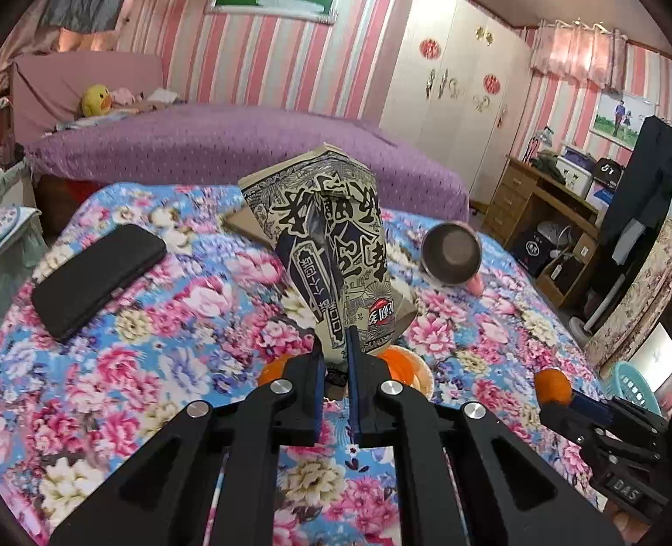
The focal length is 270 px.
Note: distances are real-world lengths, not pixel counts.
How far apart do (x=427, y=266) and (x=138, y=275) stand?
0.323 metres

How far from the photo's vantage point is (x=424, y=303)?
0.902 ft

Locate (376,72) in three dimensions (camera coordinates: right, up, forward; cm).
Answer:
(40.7, 198.7, 211.8)

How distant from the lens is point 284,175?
118 mm

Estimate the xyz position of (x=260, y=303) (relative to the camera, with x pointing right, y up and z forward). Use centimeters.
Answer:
(-6.5, -2.6, 22.5)

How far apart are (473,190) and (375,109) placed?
4.393ft

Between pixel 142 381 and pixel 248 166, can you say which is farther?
pixel 248 166

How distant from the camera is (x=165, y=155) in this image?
71.4 centimetres

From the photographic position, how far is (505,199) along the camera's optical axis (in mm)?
1923

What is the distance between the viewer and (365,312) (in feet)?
0.470

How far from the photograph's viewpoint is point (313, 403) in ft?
0.248

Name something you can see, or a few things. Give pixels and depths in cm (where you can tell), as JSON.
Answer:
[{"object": "black phone", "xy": [100, 278]}, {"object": "floral bedspread", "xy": [160, 363], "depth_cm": 15.2}, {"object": "printed snack wrapper", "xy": [335, 253]}]

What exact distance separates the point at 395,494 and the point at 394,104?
2435mm

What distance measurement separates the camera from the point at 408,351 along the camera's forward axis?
0.198 m

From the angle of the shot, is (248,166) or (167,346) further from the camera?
(248,166)

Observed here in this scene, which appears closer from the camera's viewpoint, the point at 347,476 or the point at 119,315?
the point at 347,476

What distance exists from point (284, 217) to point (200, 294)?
0.143 meters

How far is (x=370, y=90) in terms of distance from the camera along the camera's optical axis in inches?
89.75
